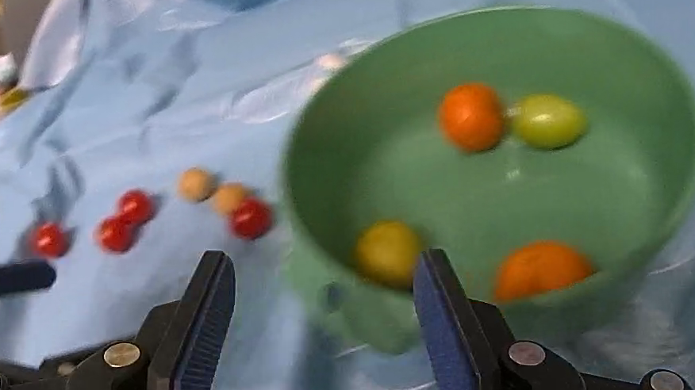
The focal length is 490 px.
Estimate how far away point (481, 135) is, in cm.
28.4
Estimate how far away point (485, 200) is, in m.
0.27
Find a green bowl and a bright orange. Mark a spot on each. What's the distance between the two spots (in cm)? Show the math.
Green bowl: pixel (368, 151), depth ≈ 30.2 cm
Bright orange: pixel (470, 116), depth ≈ 28.3 cm
Difference across the image ≈ 6.3 cm
Depth difference = 30.2 - 28.3 = 1.9 cm
Straight-line distance = sqrt(difference across the image^2 + depth difference^2) = sqrt(6.3^2 + 1.9^2) = 6.6 cm
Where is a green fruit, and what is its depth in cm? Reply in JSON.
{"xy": [549, 123], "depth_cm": 26.7}
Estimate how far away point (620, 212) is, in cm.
22.2
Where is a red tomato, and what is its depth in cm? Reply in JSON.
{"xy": [249, 223], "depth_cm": 30.8}
